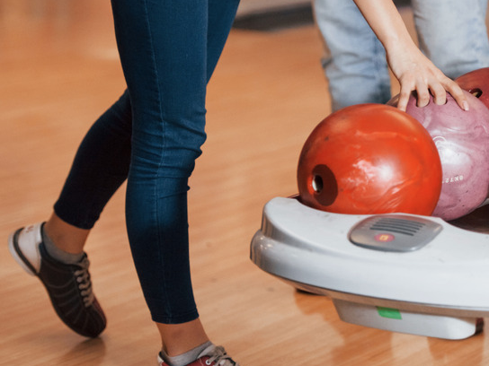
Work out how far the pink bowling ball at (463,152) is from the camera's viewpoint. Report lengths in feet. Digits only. 8.0
